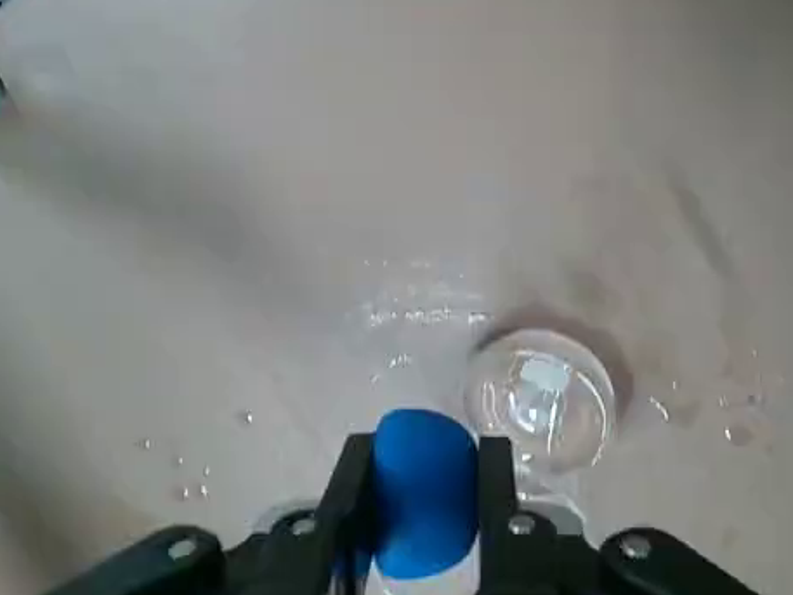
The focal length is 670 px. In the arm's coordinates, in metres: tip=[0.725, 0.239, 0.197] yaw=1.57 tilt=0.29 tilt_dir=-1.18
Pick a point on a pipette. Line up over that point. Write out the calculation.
Pipette: pixel (420, 495)
Going straight down, the gripper lands at: (432, 467)
Gap right in the picture ≈ 0.006 m
Gap up in the picture ≈ 0.009 m (as if seen from straight overhead; perspective puts the point's pixel below the landing spot)
Picture right, in the arm's axes = (cos(yaw), sin(yaw)) = (cos(1.57), sin(1.57)) = (0.001, 1.000)
Picture up, in the arm's axes = (-sin(yaw), cos(yaw)) = (-1.000, 0.001)
Move = gap right * picture right + gap up * picture up = 0.006 * (0.001, 1.000) + 0.009 * (-1.000, 0.001) = (-0.009, 0.006) m
Target = tip + move = (0.725, 0.239) + (-0.009, 0.006) = (0.716, 0.245) m
Distance to move = sqrt((-0.009)^2 + 0.006^2) = 0.011 m
Lined up to begin with (within 0.02 m)? 0.011 < 0.02, so yes
